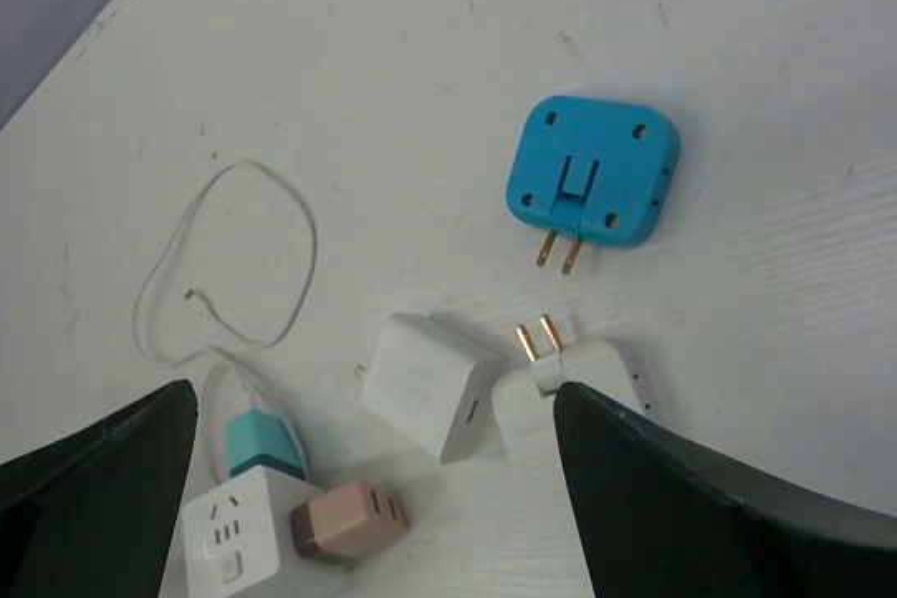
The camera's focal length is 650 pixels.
Operator: The small pink plug at [348, 519] left of the gripper?
A. Yes
B. No
Robot: A. Yes
Operator: Along the gripper's pointing direction, would the small pink plug at [348, 519] lie beyond a 10 cm advance?
A. No
B. Yes
Robot: A. No
Operator: In the left-right direction, how far is the bright blue plug at [591, 176] from the fingers?
A. right 8.8 cm
B. left 8.8 cm
Robot: A. right 8.8 cm
Operator: so is the flat white square plug at [434, 383] left of the tool tip or what
A. Yes
B. No
Robot: B. No
Operator: Work out how far the flat white square plug at [434, 383] is from the camera's viewpoint.
A. 59.0 cm
B. 15.0 cm
C. 29.8 cm
Robot: C. 29.8 cm
Operator: How far away from the viewer does the bright blue plug at [591, 176] sit?
A. 53.0 cm
B. 26.7 cm
C. 13.5 cm
Robot: B. 26.7 cm
